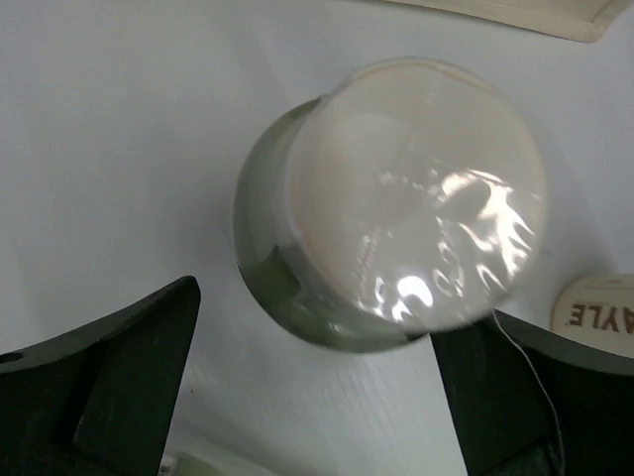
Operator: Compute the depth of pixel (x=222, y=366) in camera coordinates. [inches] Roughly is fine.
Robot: 8
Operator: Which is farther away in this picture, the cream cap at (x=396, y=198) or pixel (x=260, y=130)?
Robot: pixel (x=260, y=130)
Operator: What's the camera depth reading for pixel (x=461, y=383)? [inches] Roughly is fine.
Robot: 5
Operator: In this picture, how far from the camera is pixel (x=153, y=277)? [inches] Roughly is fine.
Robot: 8
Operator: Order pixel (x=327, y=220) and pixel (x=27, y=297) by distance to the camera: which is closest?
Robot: pixel (x=327, y=220)
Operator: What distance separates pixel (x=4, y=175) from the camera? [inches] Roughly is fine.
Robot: 8
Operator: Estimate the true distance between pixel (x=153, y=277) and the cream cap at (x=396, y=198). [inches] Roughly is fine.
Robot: 7
